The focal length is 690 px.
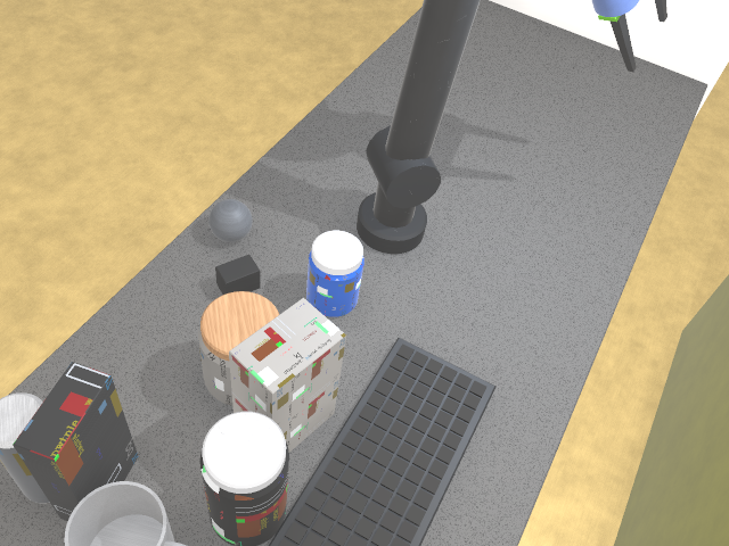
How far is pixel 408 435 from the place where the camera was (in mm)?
760

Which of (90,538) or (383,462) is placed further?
(383,462)

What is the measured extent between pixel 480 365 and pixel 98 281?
43.76 inches

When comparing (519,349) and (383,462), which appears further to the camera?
(519,349)

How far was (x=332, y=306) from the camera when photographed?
84.5 cm

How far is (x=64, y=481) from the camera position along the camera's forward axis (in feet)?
1.91

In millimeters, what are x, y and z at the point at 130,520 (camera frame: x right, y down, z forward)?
(-230, 244, 683)

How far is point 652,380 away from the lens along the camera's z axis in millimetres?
1637

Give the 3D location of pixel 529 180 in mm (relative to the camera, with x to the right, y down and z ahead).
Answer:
(254, -143, 1072)

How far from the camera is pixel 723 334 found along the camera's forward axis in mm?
1361

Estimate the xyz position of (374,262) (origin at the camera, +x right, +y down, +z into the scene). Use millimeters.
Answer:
(13, -15, 933)

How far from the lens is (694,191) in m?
2.09

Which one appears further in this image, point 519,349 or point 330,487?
point 519,349

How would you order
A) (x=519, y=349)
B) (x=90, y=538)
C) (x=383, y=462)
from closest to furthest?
(x=90, y=538) < (x=383, y=462) < (x=519, y=349)

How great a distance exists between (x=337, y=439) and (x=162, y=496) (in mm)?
188

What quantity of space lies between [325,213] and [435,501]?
433 mm

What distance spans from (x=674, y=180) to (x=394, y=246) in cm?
150.7

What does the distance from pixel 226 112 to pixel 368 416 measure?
4.994ft

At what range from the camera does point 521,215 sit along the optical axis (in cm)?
102.1

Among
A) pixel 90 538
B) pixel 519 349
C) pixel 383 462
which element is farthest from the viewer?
pixel 519 349

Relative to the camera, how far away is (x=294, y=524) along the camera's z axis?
26.98 inches

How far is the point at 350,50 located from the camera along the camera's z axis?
235.5 cm

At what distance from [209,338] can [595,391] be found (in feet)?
3.77
